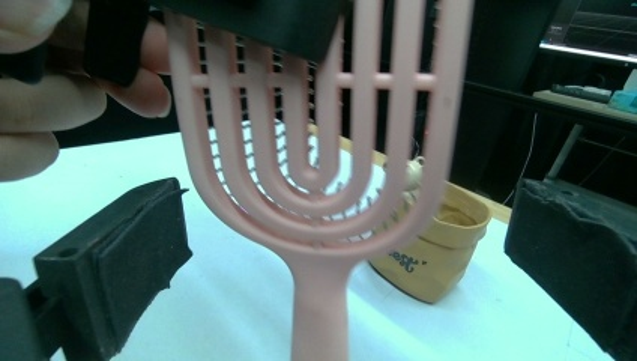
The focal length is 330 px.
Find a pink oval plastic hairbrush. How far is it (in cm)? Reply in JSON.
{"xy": [284, 212], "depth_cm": 9.1}
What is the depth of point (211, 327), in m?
0.214
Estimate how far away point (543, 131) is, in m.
1.430
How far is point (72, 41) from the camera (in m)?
0.118
